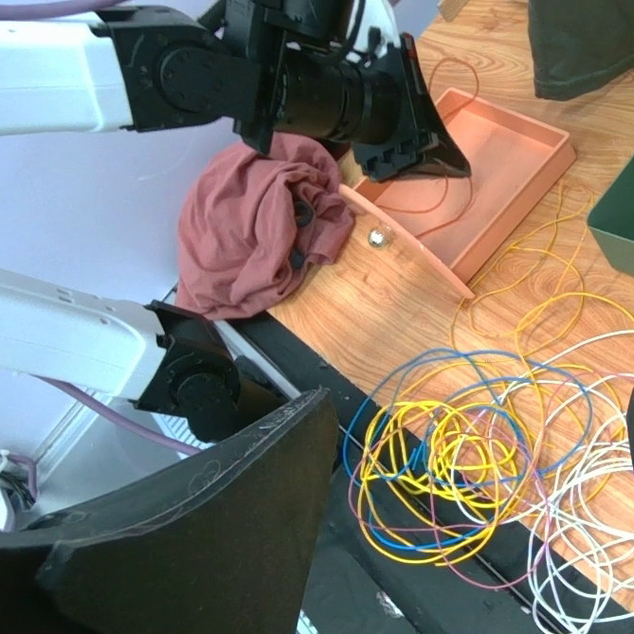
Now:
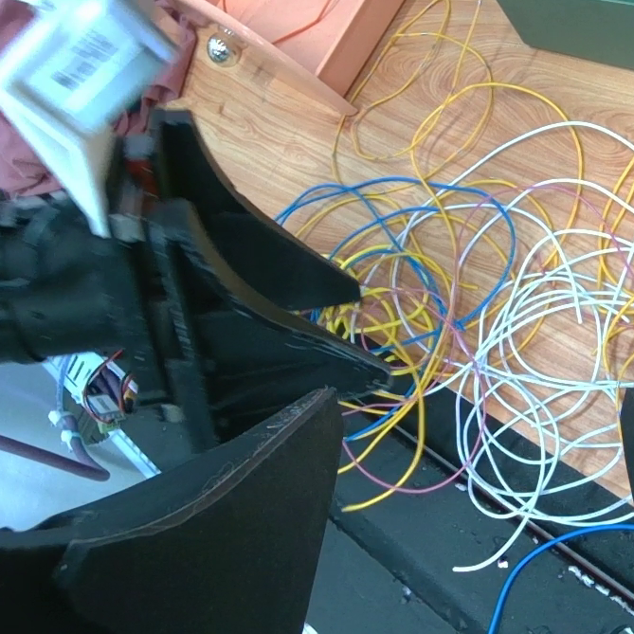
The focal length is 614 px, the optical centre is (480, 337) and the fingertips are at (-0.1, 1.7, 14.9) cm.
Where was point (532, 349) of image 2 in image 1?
[596, 502]
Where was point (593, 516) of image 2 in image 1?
out of view
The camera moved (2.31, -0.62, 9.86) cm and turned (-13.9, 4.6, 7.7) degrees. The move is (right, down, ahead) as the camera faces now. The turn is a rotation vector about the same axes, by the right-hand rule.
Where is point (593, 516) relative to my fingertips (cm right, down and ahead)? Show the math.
Same point in image 1: out of view, so can't triangulate
Depth ≈ 27.3 cm
Right of the camera = (x - centre x) * depth / focal length = (593 - 480) * 27.3 / 614 = 5.0 cm
Down from the camera = (y - centre y) * depth / focal length = (516 - 337) * 27.3 / 614 = 8.0 cm
Offset = (right, down, depth) - fingertips = (5.0, 8.0, 27.3) - (-0.1, 1.7, 14.9) = (5.1, 6.3, 12.4) cm
Between the fingers? no
